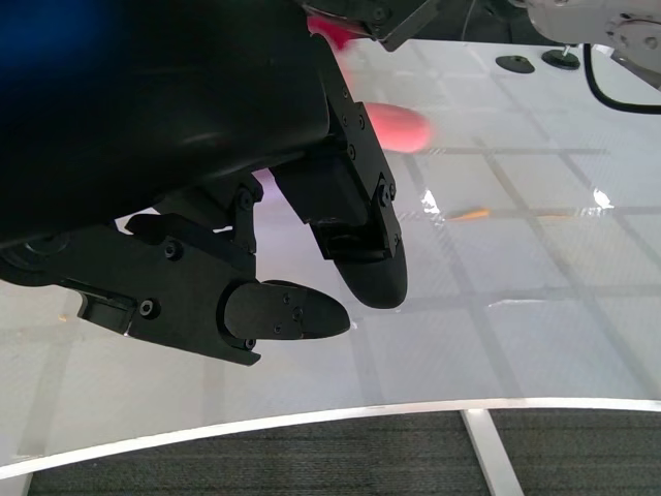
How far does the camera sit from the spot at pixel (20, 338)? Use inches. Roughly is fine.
9
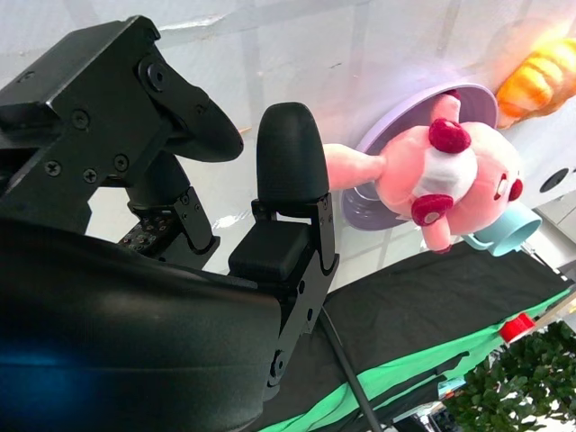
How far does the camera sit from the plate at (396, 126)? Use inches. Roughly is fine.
13
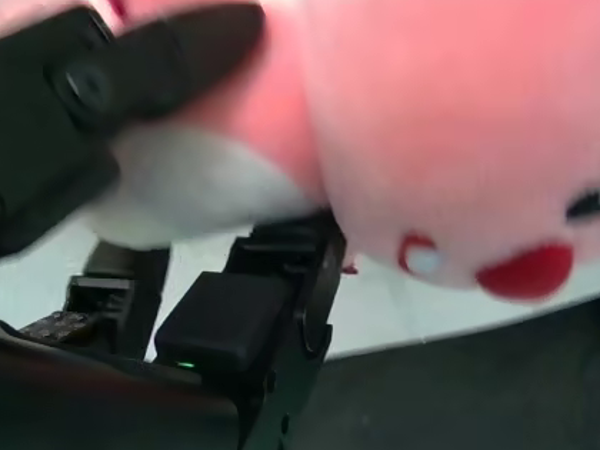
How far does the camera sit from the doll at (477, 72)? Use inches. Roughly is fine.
4
